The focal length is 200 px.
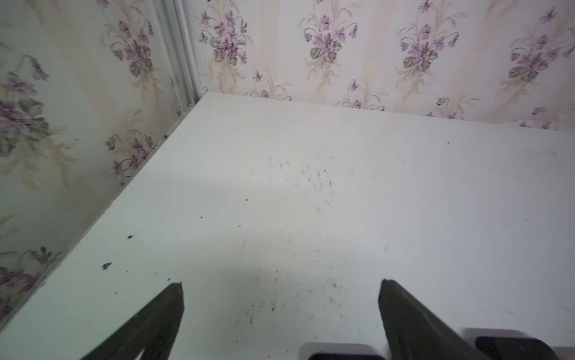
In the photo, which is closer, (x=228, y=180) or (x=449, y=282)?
(x=449, y=282)

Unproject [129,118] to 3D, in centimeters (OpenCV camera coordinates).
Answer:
(-27.6, -9.9, 36.2)

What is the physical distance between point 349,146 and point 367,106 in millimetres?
194

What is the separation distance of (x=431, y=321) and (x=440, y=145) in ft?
1.431

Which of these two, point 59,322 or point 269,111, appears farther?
point 269,111

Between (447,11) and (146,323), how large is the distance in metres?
0.618

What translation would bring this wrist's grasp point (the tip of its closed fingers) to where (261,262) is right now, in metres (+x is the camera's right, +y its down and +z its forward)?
(-0.024, 0.038, 0.133)

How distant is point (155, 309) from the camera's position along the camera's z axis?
75 millimetres

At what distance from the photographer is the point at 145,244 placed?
9.23 inches

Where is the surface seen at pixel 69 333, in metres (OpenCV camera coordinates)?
(-0.187, 0.128, 0.176)

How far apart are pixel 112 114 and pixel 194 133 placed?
124 millimetres

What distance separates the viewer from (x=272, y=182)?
0.311 meters

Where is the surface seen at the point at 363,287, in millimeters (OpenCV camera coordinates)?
(85, 109, 214)

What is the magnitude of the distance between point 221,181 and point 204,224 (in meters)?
0.072

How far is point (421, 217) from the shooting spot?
0.915 feet

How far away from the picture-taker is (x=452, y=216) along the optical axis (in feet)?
0.926

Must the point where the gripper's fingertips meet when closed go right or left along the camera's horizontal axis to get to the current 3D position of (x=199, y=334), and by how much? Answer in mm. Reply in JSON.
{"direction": "left", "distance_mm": 75}

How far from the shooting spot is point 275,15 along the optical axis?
1.423ft

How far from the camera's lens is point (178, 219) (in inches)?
10.19

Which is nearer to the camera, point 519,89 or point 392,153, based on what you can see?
point 392,153

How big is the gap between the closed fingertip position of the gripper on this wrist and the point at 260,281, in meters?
0.132

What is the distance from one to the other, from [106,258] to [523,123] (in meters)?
0.869

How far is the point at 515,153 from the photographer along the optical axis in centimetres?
39.7

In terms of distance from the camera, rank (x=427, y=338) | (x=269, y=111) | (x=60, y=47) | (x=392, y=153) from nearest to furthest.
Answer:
(x=427, y=338) → (x=60, y=47) → (x=392, y=153) → (x=269, y=111)

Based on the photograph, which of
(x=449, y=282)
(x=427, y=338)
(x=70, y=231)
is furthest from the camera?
(x=70, y=231)

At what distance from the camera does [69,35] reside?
0.261 m

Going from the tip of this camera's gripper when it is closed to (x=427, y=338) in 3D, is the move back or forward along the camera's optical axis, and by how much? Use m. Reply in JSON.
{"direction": "back", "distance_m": 0.028}
